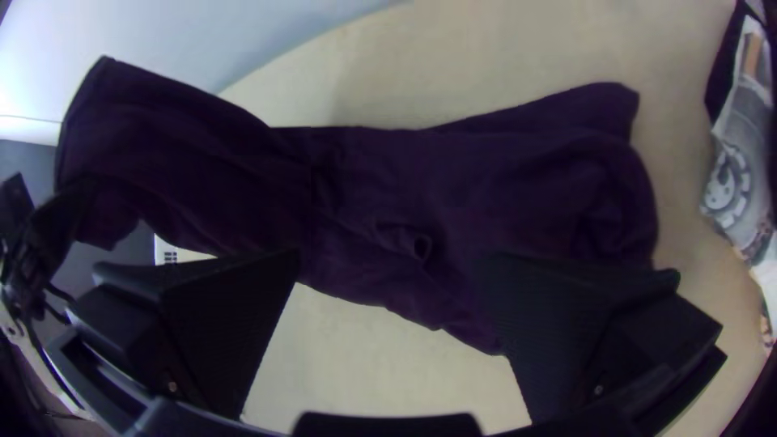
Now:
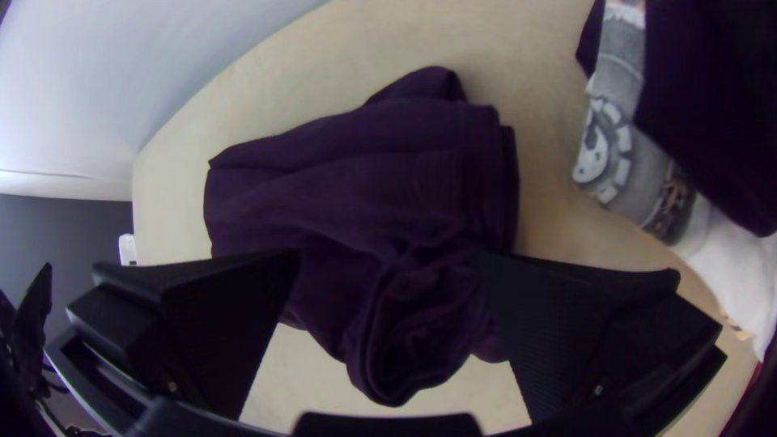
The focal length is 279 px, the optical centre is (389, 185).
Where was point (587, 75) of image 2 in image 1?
[711, 120]
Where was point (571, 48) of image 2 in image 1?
[701, 92]
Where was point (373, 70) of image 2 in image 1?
[544, 66]
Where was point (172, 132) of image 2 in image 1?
[249, 90]
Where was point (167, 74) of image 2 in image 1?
[254, 25]
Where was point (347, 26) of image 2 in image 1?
[508, 13]
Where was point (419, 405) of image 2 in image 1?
hidden
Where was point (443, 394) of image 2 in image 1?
hidden
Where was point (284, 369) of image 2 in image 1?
[376, 364]
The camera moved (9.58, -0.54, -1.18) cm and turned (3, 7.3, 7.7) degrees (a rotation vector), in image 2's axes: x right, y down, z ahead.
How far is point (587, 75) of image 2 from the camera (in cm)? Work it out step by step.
Match in image 1: (711, 120)
Lens distortion: too large to triangulate
Estimated depth: about 13.6 cm
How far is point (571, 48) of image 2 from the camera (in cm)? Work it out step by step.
Match in image 1: (701, 92)
Lens distortion: too large to triangulate
Estimated depth: about 14.1 cm
